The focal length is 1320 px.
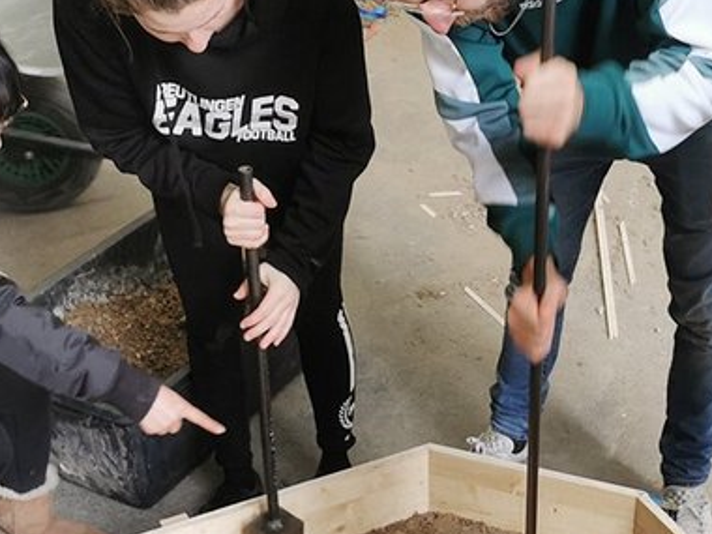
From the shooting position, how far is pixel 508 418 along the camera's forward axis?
2.66 metres

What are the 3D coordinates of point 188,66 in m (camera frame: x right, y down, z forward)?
(-0.26, -0.31, 2.09)

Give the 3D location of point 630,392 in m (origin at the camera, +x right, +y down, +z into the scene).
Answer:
(0.63, 0.29, 2.97)

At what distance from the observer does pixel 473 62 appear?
1.91 m

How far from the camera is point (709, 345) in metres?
2.34

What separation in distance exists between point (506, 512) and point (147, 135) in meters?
0.91

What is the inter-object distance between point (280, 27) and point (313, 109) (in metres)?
0.18

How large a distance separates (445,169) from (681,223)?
1.68 meters

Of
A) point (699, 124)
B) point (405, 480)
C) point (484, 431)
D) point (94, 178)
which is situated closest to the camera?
point (699, 124)

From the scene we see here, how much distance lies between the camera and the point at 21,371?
2.07m

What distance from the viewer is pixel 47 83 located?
314 centimetres

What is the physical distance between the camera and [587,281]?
334 cm

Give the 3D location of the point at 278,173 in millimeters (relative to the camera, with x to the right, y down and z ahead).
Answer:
(-129, -157, 2244)

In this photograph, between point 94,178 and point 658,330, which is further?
point 94,178

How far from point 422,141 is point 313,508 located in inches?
74.0

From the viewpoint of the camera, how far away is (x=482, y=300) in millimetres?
3297

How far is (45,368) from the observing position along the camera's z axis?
6.73 ft

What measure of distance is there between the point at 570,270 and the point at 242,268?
0.59 m

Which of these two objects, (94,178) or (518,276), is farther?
(94,178)

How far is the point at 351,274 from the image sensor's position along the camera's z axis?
340 cm

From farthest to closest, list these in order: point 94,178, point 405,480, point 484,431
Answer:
point 94,178 → point 484,431 → point 405,480

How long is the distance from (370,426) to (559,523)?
0.70 metres

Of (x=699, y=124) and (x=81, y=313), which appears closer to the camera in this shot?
(x=699, y=124)
